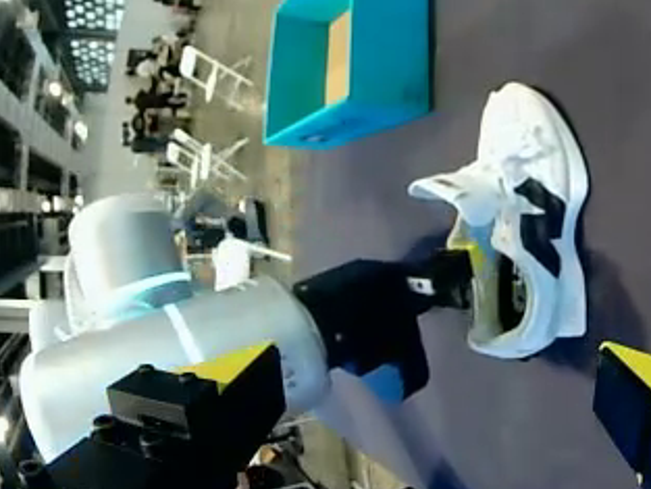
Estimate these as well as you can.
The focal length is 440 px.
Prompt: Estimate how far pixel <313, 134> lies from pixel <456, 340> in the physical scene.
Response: Approx. 43.3 cm

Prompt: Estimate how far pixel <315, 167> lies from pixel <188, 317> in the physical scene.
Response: Approx. 77.3 cm

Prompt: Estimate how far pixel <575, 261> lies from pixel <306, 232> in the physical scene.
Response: Approx. 72.1 cm

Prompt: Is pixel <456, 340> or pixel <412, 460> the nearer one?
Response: Pixel <456, 340>

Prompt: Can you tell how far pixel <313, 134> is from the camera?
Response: Approx. 77.3 cm

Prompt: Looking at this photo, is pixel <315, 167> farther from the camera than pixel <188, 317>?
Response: Yes

